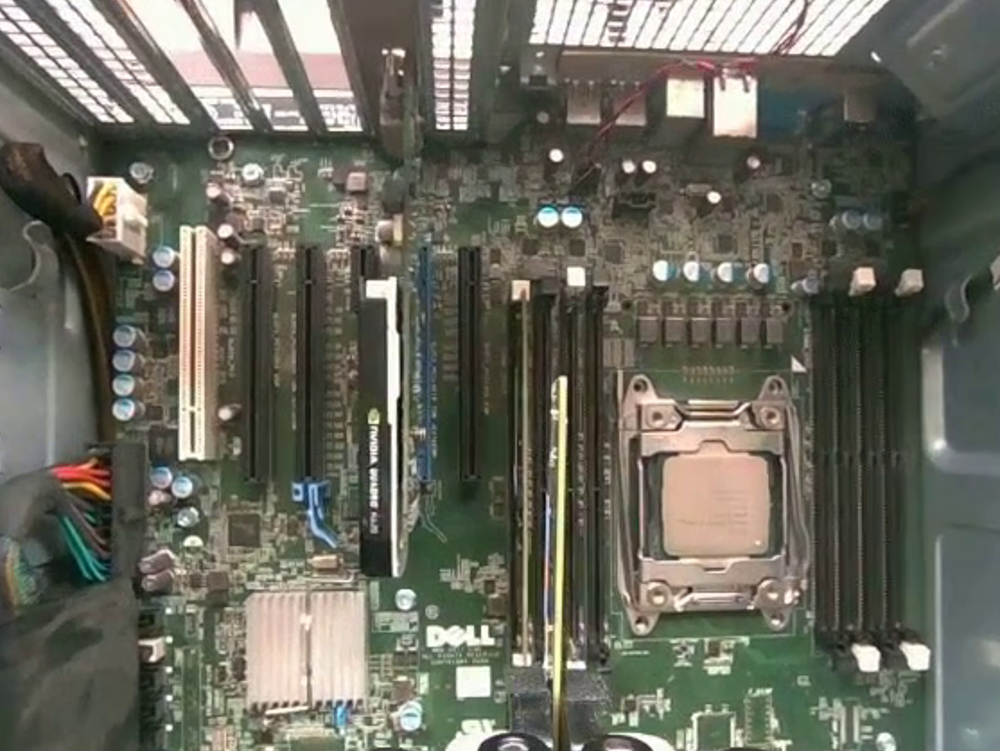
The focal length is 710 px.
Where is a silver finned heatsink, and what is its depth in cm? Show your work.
Position in the image: (307, 649)
Opposite edges: (245, 648), (367, 648)
Apparent span = 367 − 245 = 122 px
Physical span ≈ 4.4 cm
Depth = focal length × physical span / apparent span = 710 × 4.4 / 122 = 25.6 cm
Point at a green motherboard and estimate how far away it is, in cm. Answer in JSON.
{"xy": [726, 706], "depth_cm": 28.6}
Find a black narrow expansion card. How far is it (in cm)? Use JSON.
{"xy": [379, 426], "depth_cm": 20.8}
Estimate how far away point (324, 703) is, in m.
0.273
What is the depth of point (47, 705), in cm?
19.2
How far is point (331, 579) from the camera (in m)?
0.274
